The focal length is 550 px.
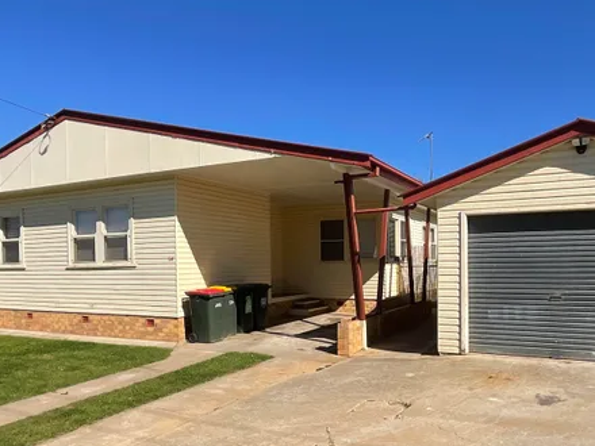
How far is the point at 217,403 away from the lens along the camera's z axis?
6.82 meters

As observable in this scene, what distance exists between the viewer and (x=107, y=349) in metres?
11.1

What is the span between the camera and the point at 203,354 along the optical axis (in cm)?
1012

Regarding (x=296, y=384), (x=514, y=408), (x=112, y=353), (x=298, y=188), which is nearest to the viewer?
(x=514, y=408)

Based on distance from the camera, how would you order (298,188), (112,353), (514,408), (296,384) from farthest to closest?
1. (298,188)
2. (112,353)
3. (296,384)
4. (514,408)

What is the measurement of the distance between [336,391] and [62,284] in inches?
355

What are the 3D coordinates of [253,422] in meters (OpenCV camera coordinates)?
(-0.48, 2.21, 5.94)

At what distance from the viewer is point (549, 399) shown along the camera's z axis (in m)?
6.04

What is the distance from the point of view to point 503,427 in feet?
16.9

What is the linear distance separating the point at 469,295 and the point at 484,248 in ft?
2.74

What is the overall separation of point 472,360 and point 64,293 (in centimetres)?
987

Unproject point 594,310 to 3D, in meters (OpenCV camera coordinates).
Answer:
(4.51, 1.32, 7.86)

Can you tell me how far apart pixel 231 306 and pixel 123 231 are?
3.03 meters

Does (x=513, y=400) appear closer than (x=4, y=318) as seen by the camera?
Yes

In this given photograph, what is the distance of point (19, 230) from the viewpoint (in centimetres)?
1487

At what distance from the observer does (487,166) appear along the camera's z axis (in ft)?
28.3

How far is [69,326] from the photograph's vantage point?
13599 millimetres

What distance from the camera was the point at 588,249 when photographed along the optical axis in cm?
795

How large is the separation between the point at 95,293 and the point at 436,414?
9.54 m

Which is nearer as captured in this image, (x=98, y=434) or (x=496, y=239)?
(x=98, y=434)

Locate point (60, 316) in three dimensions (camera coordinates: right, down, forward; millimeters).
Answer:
(-5740, 2333, 13752)

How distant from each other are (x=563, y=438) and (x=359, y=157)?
5.87 metres

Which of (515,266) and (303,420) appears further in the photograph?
(515,266)
